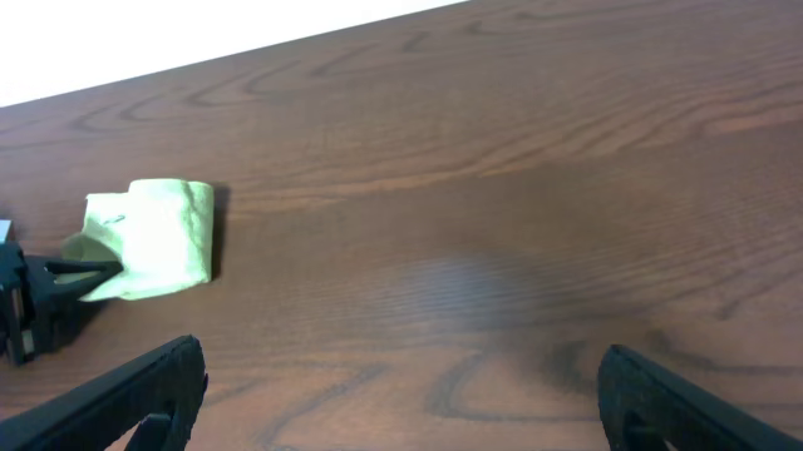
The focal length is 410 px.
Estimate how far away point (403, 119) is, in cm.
49.3
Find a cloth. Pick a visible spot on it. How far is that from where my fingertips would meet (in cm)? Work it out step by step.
Where the fingertips would meet: at (396, 372), depth ≈ 9.5 cm
Cloth: at (146, 231), depth ≈ 40.5 cm
Forward = object depth - fingertip depth = 40.5 - 9.5 = 31.0 cm
Right of the fingertips ≈ -25.2 cm
Down from the fingertips ≈ -2.7 cm
Distance = √(forward² + right² + down²) = √(31.0² + (-25.2)² + (-2.7)²) = 40.0 cm
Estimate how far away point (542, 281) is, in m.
0.347
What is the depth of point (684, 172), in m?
0.379
